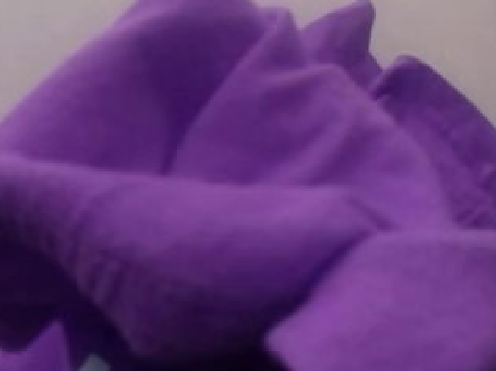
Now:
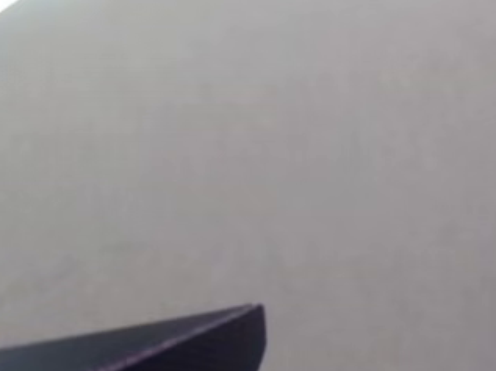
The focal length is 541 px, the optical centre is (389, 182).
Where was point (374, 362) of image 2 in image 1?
out of view
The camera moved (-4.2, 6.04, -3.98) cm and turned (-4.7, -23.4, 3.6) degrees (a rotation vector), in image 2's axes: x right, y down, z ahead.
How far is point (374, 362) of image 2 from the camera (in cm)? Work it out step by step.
Match in image 1: out of view, so can't triangulate
Depth by eye: about 22.8 cm
